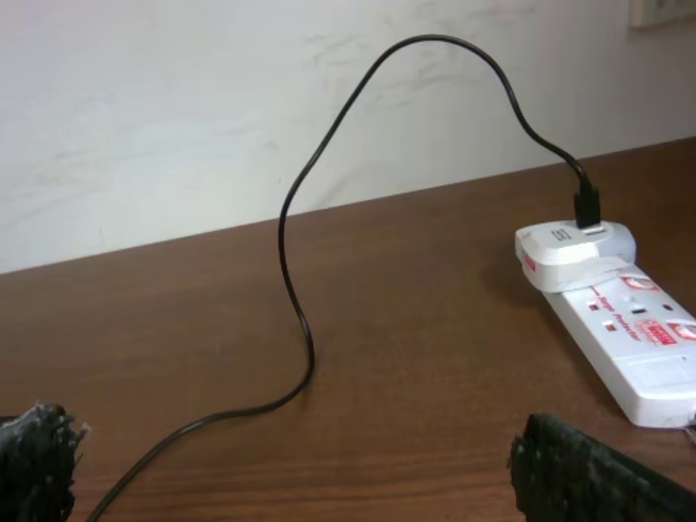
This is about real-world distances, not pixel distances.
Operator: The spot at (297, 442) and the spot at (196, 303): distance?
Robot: approx 225 mm
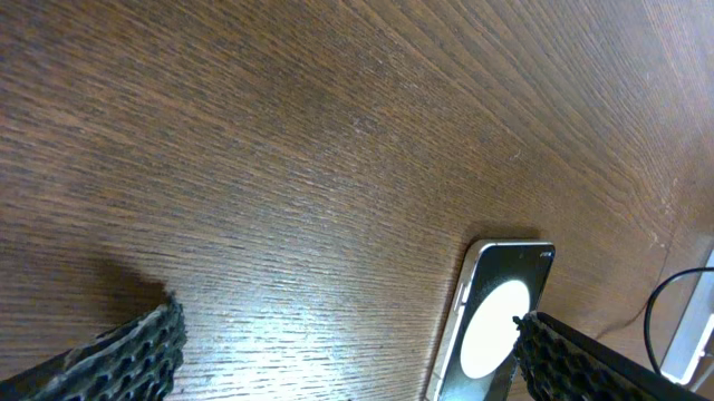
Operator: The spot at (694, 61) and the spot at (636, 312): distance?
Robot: approx 234 mm
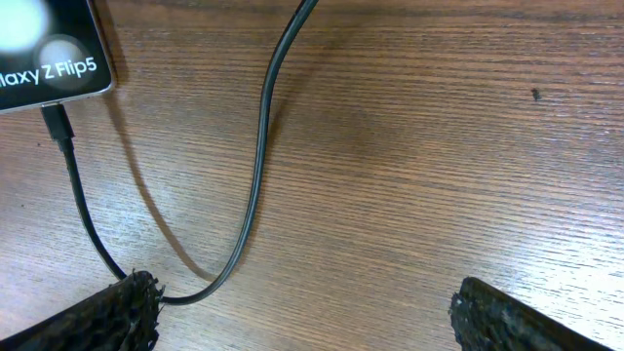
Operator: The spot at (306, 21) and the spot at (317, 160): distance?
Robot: approx 63 mm
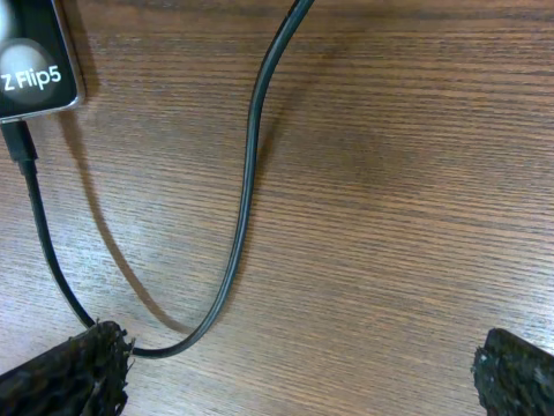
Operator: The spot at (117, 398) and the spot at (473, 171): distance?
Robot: approx 130 mm
